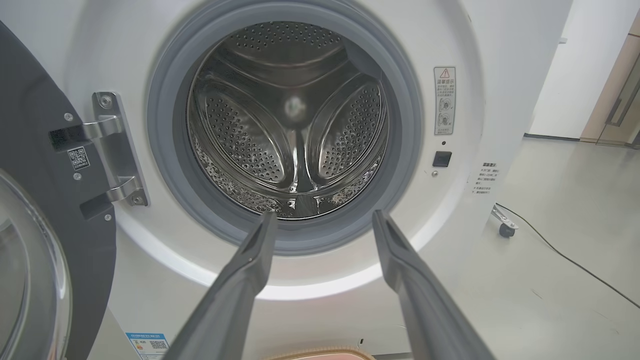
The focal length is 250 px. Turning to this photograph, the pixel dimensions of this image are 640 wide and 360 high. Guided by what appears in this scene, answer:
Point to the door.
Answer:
[44,224]

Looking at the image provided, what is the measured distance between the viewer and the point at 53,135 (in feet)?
0.677

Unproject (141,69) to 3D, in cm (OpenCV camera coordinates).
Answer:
(-18.7, -12.6, 24.6)

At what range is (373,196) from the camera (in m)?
0.359

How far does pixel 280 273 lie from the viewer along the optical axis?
40.1 cm

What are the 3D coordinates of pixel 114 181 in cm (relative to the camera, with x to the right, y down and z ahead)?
(-24.4, -1.0, 28.0)

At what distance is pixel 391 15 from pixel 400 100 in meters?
0.088

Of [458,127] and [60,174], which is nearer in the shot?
[60,174]

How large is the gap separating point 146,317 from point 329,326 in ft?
1.093

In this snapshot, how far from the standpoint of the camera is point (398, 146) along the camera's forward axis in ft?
1.055

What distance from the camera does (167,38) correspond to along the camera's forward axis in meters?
0.236

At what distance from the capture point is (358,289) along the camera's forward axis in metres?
0.432

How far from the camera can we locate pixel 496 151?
1.053ft

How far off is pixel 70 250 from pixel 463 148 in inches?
17.88

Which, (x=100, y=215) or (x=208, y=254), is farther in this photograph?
(x=208, y=254)

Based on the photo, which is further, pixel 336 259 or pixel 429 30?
pixel 336 259

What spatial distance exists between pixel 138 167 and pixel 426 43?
36.6 centimetres

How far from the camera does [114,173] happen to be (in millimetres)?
284
